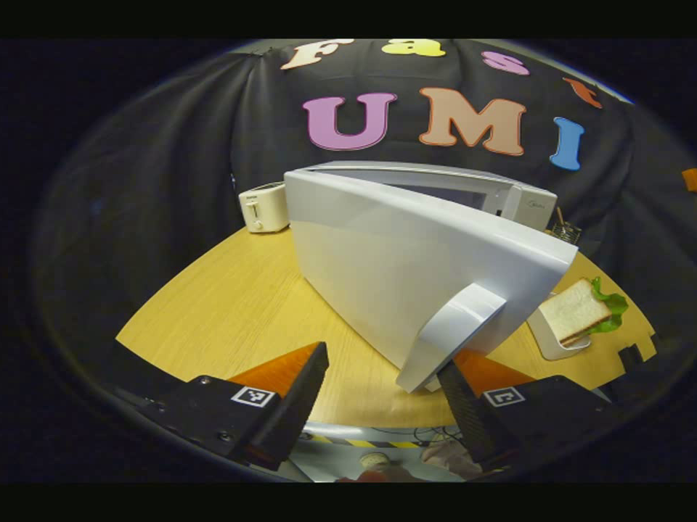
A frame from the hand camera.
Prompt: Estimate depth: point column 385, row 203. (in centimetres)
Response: 14.6 centimetres

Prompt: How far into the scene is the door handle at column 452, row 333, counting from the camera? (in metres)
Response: 0.096 metres

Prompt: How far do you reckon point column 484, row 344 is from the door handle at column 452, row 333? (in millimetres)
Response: 41 millimetres

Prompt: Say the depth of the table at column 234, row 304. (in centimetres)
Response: 37.1 centimetres

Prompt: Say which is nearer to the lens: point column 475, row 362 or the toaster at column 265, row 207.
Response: Point column 475, row 362

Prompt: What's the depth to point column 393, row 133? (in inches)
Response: 24.4 inches

